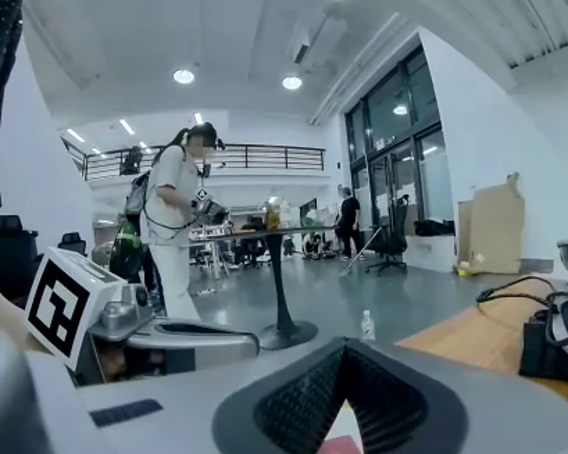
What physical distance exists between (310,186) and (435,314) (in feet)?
18.71

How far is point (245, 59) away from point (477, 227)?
5901 mm

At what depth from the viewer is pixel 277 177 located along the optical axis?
20.738 feet

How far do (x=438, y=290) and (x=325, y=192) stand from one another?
5.24 m

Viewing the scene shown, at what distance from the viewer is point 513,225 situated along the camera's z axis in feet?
5.21

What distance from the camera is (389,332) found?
1.19 meters

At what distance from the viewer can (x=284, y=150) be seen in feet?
20.90

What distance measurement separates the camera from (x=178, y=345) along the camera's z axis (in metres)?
0.14

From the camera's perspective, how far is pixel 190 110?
5673mm

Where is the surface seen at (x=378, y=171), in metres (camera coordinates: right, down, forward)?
(2.363, -1.486, 4.950)

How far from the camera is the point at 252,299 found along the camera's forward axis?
246.9cm

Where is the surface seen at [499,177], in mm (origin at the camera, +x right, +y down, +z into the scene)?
(2764, -753, 1810)

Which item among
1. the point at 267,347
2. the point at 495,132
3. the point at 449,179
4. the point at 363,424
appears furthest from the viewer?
the point at 449,179

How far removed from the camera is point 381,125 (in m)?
4.67

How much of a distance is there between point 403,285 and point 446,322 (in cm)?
216.4

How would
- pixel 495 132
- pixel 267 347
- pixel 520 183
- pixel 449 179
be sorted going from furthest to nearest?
pixel 449 179
pixel 495 132
pixel 520 183
pixel 267 347

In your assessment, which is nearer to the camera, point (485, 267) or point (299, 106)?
point (485, 267)

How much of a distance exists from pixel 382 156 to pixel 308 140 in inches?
105.30

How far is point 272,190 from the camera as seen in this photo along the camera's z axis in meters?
6.31

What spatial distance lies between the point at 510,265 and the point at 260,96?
6.90 metres

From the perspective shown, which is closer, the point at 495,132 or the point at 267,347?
the point at 267,347

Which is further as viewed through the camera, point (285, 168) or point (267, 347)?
point (285, 168)

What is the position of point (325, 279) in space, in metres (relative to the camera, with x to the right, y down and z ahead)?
(0.589, 0.775, 2.967)
